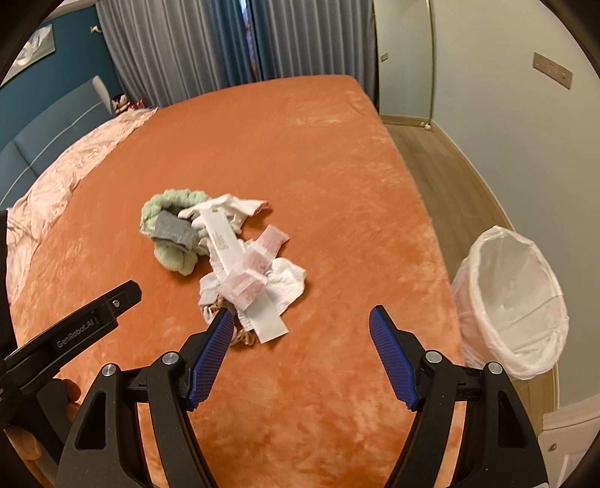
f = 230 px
- the spot at (206, 127)-the spot at (258, 56) closer to camera: the spot at (206, 127)
- farther from camera (the spot at (422, 70) vs the spot at (413, 234)): the spot at (422, 70)
- the spot at (277, 438) z-depth: 200 millimetres
